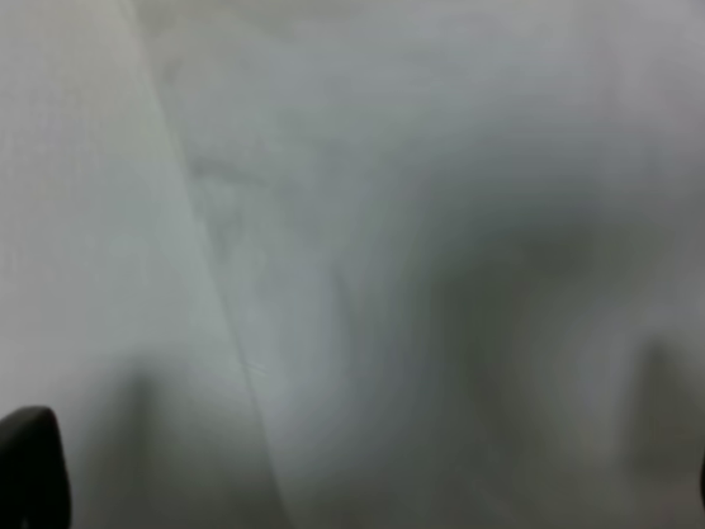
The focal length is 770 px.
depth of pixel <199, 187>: 15.6 cm
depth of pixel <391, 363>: 15.6 cm
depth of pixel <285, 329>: 15.5 cm
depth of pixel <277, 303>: 15.5 cm
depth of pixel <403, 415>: 15.6 cm
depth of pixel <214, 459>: 15.5 cm
